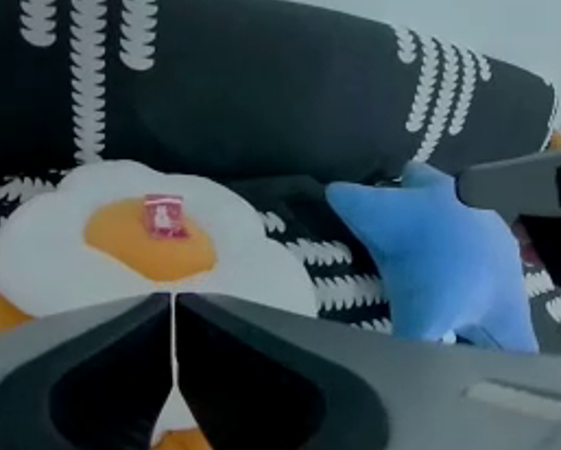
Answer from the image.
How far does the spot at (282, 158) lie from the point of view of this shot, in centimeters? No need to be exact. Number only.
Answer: 55
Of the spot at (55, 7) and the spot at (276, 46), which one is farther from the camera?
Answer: spot at (276, 46)
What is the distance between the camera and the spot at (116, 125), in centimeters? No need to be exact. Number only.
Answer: 40
